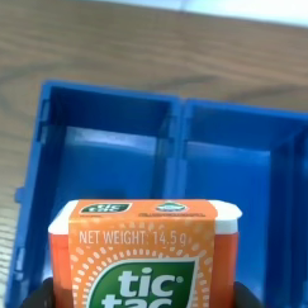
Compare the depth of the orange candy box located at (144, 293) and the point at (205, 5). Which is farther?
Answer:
I'd go with the point at (205, 5).
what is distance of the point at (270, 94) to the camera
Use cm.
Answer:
It's roughly 39.3 centimeters from the lens.
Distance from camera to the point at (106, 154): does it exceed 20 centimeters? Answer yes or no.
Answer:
Yes.
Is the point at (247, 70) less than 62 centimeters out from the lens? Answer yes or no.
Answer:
Yes.
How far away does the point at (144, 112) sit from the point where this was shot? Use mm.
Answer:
About 314 millimeters from the camera.
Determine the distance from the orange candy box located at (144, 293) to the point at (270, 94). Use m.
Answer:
It comes to 0.345 meters.
